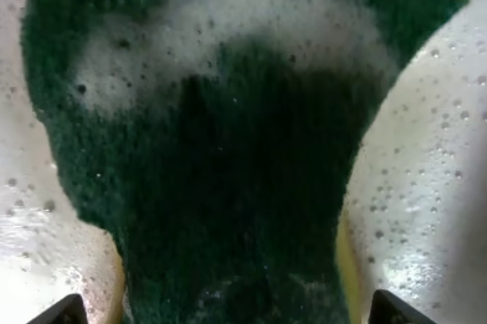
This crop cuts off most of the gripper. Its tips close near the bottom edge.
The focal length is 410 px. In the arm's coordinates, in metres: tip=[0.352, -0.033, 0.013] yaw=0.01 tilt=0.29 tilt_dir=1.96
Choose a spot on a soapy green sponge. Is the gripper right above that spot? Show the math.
Soapy green sponge: pixel (230, 171)
Going straight down, the gripper lands at: (226, 314)
Offset right in the picture ~ 0.000 m
Offset up in the picture ~ 0.035 m
Picture right, in the arm's axes = (cos(yaw), sin(yaw)) = (cos(0.01), sin(0.01)) = (1.000, 0.010)
Picture up, in the arm's axes = (-sin(yaw), cos(yaw)) = (-0.010, 1.000)
Move = offset right * picture right + offset up * picture up = 0.000 * (1.000, 0.010) + 0.035 * (-0.010, 1.000) = (0.000, 0.035) m
Goal = tip + move = (0.352, -0.033) + (0.000, 0.035) = (0.352, 0.002) m
Length of the move = sqrt(0.000**2 + 0.035**2) = 0.035 m
Lined up (within 0.02 m)? 0.035 >= 0.02, so no
